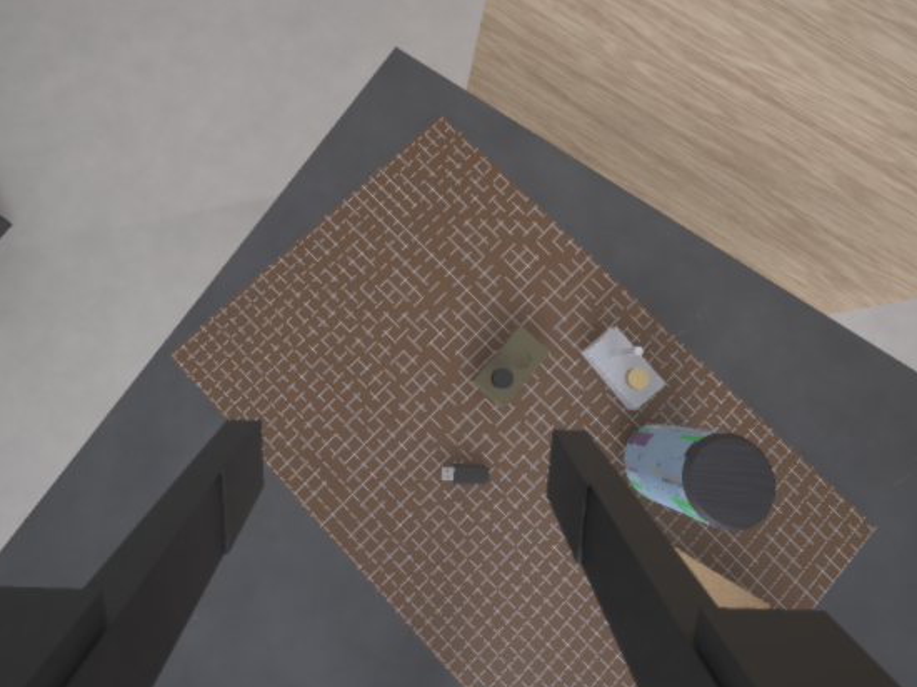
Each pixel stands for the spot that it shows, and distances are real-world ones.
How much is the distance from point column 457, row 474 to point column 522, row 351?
5in
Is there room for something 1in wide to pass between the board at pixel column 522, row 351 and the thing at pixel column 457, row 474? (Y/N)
Y
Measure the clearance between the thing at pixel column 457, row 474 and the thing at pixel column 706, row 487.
5in
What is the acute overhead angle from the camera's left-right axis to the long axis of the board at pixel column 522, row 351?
50 degrees
